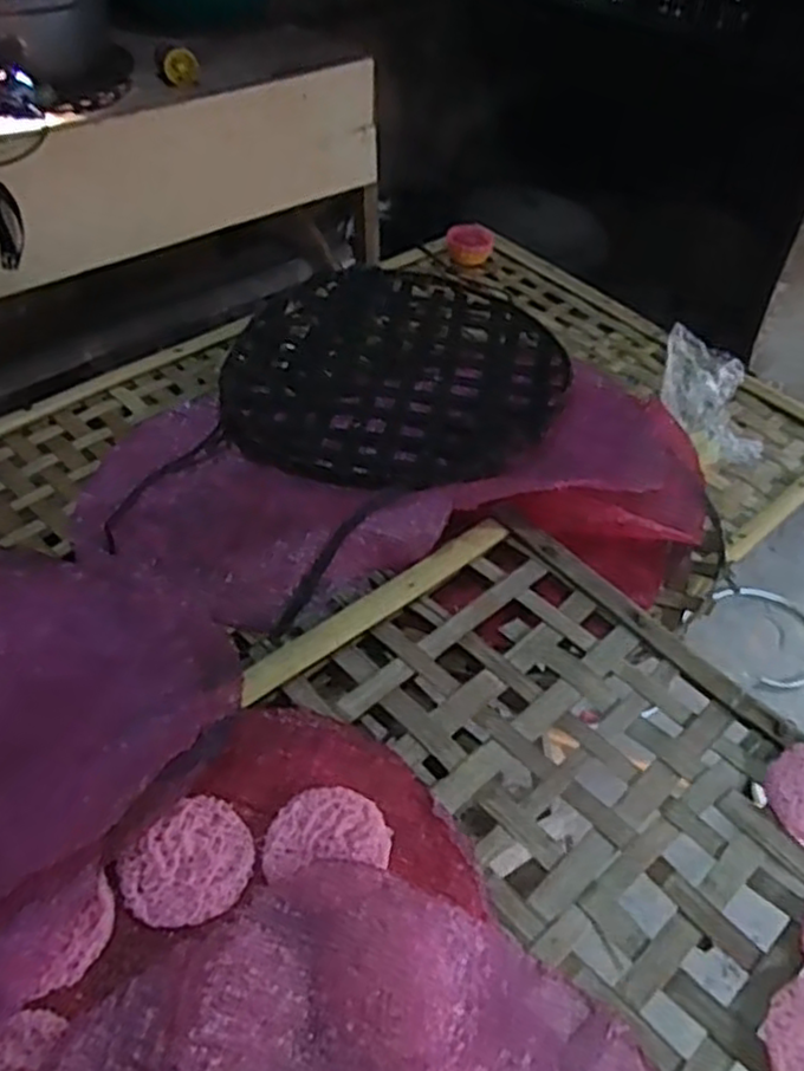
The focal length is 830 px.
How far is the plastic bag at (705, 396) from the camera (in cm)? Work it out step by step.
Opposite edges: (676, 322), (710, 467)
True size ~ 16.1 cm
Size in pixels = sqrt((710 - 676)**2 + (467 - 322)**2) = 149 px
Depth = focal length * true size / size in pixels = 830 * 16.1 / 149 = 89.7 cm
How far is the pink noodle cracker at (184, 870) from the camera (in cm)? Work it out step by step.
Opposite edges: (132, 916), (244, 822)
True size ~ 8.8 cm
Size in pixels = sqrt((244 - 132)**2 + (916 - 822)**2) = 146 px
Depth = focal length * true size / size in pixels = 830 * 8.8 / 146 = 50.0 cm
